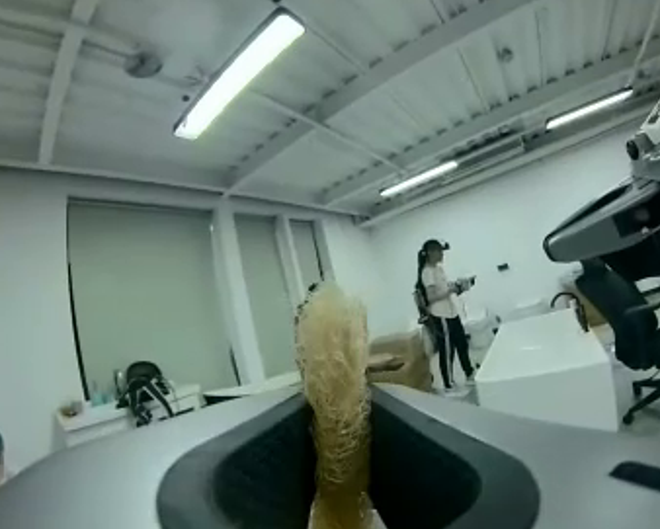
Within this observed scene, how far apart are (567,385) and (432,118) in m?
2.859

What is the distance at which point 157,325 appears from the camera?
8.546 feet

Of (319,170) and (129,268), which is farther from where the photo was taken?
(319,170)

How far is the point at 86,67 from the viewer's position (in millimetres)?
1307

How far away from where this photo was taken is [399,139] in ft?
10.875

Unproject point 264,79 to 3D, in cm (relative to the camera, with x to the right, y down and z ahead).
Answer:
(-50.2, -139.4, 193.9)

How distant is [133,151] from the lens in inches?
91.94

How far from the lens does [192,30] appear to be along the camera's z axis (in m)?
1.346

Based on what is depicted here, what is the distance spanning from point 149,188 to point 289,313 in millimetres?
2309

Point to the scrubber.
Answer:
[336,424]

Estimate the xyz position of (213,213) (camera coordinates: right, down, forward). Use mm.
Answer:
(-1398, -595, 3361)

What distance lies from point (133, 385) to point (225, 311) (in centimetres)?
154.3

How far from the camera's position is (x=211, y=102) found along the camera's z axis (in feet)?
5.273

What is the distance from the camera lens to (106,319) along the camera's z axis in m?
2.240

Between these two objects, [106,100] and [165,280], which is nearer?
[106,100]

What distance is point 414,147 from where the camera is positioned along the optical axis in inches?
139.76

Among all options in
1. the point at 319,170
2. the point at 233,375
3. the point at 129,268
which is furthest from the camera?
the point at 319,170

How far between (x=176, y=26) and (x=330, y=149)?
214.9cm
